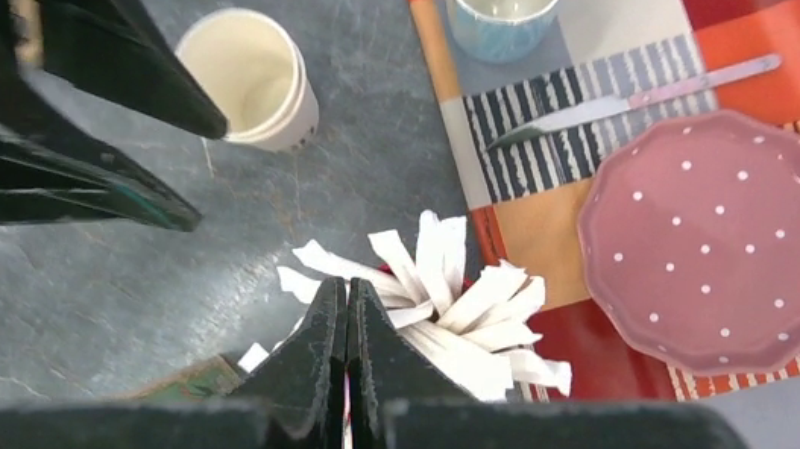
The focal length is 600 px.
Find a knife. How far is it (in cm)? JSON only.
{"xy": [604, 108], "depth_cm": 47.7}
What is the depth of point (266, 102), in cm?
50.4
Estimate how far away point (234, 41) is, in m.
0.43
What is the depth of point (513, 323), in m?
0.28
